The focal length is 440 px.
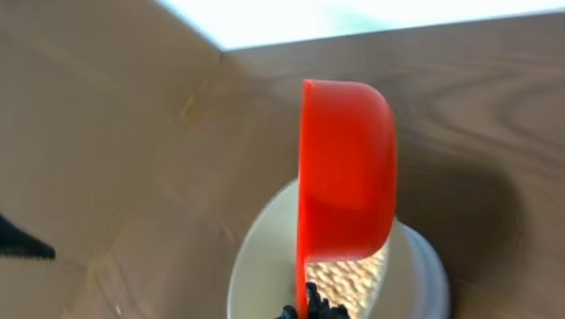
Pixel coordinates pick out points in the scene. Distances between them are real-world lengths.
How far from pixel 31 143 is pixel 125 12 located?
0.337 meters

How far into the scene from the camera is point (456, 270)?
34.5 cm

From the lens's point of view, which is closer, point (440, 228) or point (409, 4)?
point (440, 228)

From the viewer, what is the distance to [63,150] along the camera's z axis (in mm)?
961

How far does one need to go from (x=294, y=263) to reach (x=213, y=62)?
0.757 m

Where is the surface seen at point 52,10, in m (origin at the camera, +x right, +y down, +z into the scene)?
(-0.455, -0.294, 0.912)

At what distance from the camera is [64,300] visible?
3.320 feet

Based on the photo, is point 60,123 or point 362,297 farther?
point 60,123

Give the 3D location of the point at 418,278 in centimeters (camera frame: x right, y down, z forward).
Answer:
(10.2, 8.9, 32.3)

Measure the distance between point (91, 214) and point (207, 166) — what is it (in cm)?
36.6

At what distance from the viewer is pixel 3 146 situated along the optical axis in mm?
912

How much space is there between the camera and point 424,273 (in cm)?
33.0

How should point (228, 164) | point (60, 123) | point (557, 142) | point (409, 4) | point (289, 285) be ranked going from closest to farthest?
point (557, 142) → point (289, 285) → point (409, 4) → point (228, 164) → point (60, 123)

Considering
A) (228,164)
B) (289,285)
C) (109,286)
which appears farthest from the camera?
(109,286)

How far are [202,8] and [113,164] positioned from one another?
0.396 m

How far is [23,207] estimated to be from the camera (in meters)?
0.945

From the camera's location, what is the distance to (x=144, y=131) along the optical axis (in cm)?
103.3

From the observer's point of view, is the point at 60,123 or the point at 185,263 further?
the point at 60,123

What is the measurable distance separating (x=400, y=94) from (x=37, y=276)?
35.04 inches

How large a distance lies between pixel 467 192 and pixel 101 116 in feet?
2.732

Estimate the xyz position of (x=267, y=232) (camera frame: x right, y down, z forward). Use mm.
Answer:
(-13, 68, 408)

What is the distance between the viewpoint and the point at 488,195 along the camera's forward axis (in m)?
0.359

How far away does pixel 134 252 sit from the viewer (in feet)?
2.891
